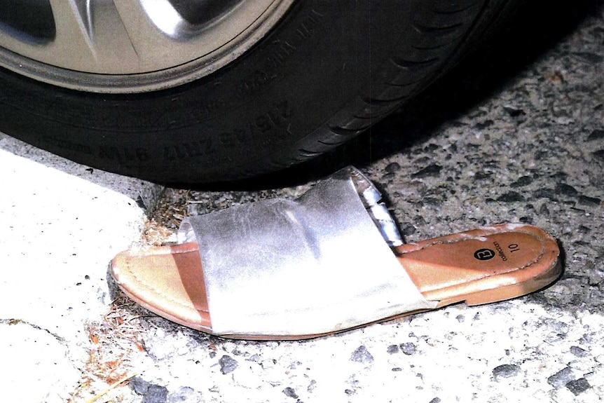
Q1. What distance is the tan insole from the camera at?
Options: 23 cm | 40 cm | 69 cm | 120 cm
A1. 69 cm

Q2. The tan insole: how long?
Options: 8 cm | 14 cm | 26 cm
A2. 26 cm

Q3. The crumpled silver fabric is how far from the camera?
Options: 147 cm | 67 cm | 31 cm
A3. 67 cm

